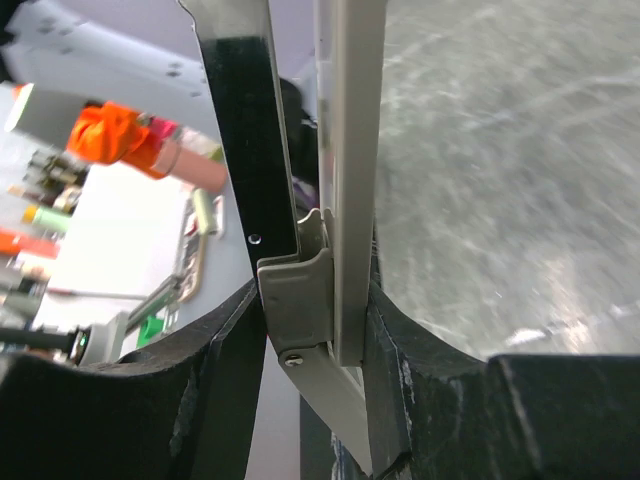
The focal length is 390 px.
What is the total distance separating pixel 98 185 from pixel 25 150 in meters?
0.520

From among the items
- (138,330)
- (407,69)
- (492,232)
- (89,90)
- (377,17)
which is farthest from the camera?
(138,330)

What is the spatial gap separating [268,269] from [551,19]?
1.165ft

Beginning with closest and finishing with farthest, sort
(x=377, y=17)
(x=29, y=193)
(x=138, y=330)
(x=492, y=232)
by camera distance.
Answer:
(x=377, y=17), (x=492, y=232), (x=138, y=330), (x=29, y=193)

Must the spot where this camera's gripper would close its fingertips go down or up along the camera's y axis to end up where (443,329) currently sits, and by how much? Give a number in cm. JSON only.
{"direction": "down", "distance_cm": 5.3}

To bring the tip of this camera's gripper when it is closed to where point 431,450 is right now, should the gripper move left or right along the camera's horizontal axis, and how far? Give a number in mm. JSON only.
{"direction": "right", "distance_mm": 20}

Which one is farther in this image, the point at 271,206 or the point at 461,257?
the point at 461,257

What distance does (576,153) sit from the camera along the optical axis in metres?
0.273

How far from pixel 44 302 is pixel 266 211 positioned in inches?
93.73

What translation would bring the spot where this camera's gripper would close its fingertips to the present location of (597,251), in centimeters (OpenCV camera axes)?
(17.3, -1.0, 9.2)

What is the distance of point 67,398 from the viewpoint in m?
0.040

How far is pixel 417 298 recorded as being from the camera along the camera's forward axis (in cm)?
33.6

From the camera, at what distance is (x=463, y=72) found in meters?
0.388

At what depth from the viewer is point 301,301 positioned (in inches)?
4.63

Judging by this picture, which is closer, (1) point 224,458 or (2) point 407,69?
(1) point 224,458

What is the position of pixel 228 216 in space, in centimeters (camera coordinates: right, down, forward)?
(-18.4, -4.0, 73.2)

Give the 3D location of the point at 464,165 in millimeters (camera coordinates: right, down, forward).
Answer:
(121, -64, 346)

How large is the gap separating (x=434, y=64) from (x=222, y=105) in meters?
0.401

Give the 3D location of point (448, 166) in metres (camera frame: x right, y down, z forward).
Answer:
(0.111, -0.065, 0.361)

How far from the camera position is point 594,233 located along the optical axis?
0.247 meters

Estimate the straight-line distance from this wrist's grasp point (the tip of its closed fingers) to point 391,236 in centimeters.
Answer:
24.8

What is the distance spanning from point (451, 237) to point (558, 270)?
0.300 ft

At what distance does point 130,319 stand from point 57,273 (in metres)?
1.474

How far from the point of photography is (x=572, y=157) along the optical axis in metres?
0.274

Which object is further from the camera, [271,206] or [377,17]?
[271,206]

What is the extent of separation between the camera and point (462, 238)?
0.322 m

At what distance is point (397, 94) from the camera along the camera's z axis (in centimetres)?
46.0
